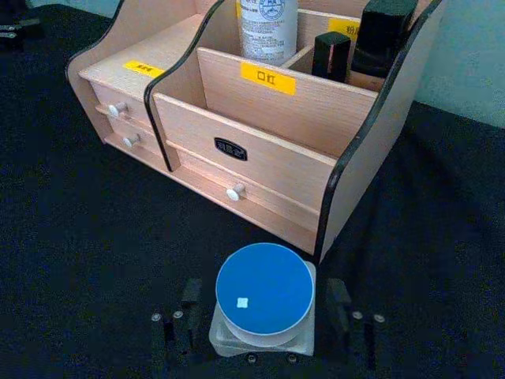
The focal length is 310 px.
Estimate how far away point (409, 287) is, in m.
0.216
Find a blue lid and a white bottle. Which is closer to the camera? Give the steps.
Blue lid: at (263, 286), depth ≈ 16.8 cm
White bottle: at (269, 20), depth ≈ 22.5 cm
Comparison: 16.8 < 22.5
Closer to the camera: blue lid
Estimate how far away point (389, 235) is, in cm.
24.5
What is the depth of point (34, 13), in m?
0.699
